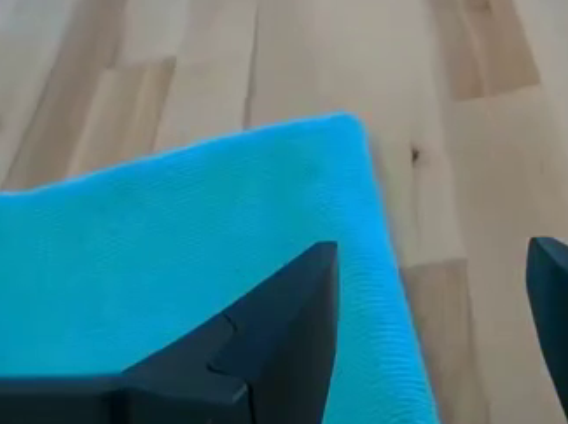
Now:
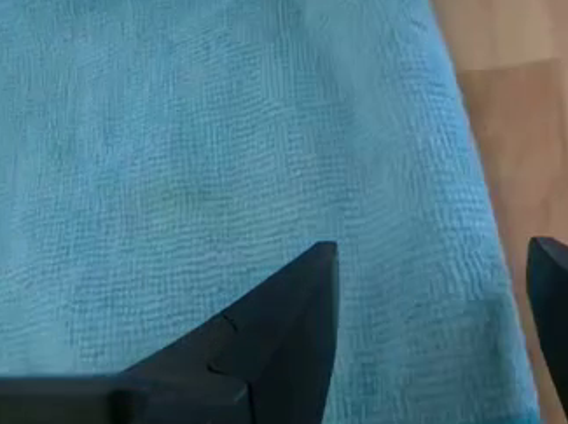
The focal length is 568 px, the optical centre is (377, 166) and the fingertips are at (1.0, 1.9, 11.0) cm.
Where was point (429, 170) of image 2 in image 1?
[376, 334]
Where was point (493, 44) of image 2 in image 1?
[419, 245]
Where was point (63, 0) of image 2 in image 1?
[89, 208]
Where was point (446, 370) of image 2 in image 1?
out of view
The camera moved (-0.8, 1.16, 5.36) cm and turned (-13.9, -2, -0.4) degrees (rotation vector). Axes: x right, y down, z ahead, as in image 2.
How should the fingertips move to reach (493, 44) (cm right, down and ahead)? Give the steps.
Same point in image 1: (419, 245)
Lens distortion: small
With the camera's turn undone = (419, 245) rotated by (13.9, 2, 0.4) degrees = (439, 107)
Parallax in y = 107 - 44 = 63 px
Pixels from centre = 107 - 166 = -59 px
Depth = (focal length * move down - pixels from centre * move ahead) / parallax = (568 * 1.16 - (-59) * 5.36) / 63 = (658.88 - (-316.24)) / 63 = 975.12 / 63 = 15.5 cm
Right of the camera = (x - centre x) * depth / focal length = (493 - 377) * 15.5 / 568 = 3.2 cm
Down from the camera = (y - centre y) * depth / focal length = (44 - 166) * 15.5 / 568 = -3.3 cm
Offset = (right, down, depth) - fingertips = (3.2, -3.3, 15.5) - (1.0, 1.9, 11.0) = (2.2, -5.2, 4.5) cm
Would the fingertips close on that exact spot? no
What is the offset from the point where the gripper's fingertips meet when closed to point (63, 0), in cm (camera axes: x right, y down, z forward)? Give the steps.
Same point in image 1: (89, 208)
Lens distortion: small
With the camera's turn undone = (89, 208) rotated by (13.9, 2, 0.4) degrees = (111, 68)
Parallax in y = 68 - 0 = 68 px
Pixels from centre = 68 - 166 = -98 px
Depth = (focal length * move down - pixels from centre * move ahead) / parallax = (568 * 1.16 - (-98) * 5.36) / 68 = (658.88 - (-525.28)) / 68 = 1184.16 / 68 = 17.4 cm
Right of the camera = (x - centre x) * depth / focal length = (63 - 377) * 17.4 / 568 = -9.6 cm
Down from the camera = (y - centre y) * depth / focal length = (0 - 166) * 17.4 / 568 = -5.1 cm
Offset = (right, down, depth) - fingertips = (-9.6, -5.1, 17.4) - (1.0, 1.9, 11.0) = (-10.6, -7.0, 6.4) cm
Would the fingertips close on that exact spot? no
